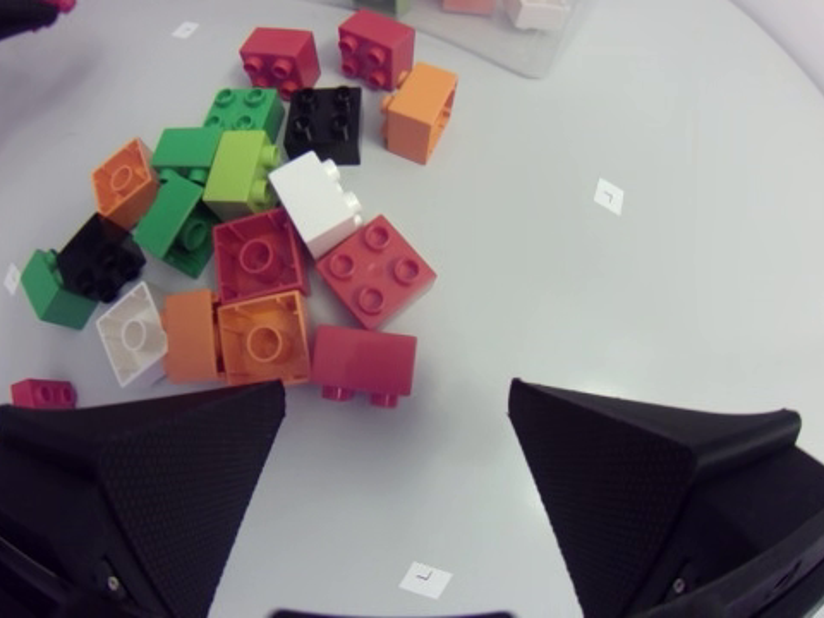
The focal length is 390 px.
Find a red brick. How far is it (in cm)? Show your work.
Pixel: (366, 364)
Edge pixels: (311, 359), (412, 373)
Apparent size = √((412 - 311)² + (373 - 359)²) = 102 px
True size ≈ 3.2 cm
Depth = focal length × true size / apparent size = 390 × 3.2 / 102 = 12.2 cm
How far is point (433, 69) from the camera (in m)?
0.146
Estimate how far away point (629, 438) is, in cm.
5.3
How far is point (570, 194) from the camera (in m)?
0.169
